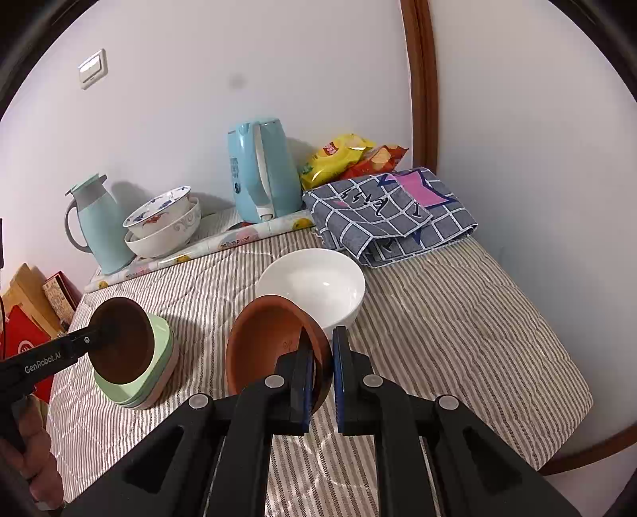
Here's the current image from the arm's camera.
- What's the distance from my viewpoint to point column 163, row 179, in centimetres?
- About 48.8 centimetres.
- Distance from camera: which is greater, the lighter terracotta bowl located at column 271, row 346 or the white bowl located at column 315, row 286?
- I think the white bowl.
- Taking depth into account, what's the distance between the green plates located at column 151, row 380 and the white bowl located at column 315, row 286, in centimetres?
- Straight line: 24.1 centimetres.
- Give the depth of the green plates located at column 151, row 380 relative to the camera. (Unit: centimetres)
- 21.4 centimetres or so.
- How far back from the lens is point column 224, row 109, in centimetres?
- It's 43.7 centimetres away.
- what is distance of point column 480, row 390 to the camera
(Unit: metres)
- The camera is 0.204 metres from point column 480, row 390.
